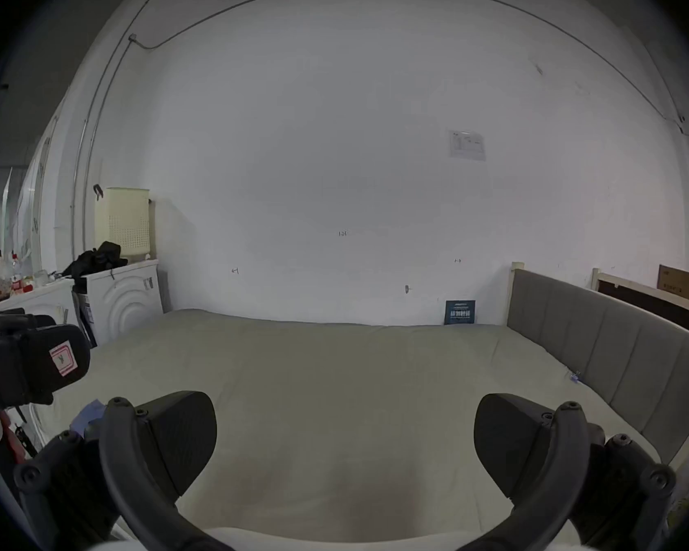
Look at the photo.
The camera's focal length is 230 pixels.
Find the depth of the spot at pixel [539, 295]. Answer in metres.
It's roughly 0.772 m from the lens.
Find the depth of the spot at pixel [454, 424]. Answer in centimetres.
Around 45.2 cm.
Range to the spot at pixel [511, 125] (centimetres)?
It's roughly 94.7 cm from the lens.
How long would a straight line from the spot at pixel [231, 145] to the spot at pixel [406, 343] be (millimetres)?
Approximately 1433 mm.
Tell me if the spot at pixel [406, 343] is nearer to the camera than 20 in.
No
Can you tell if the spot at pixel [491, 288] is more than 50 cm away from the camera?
Yes
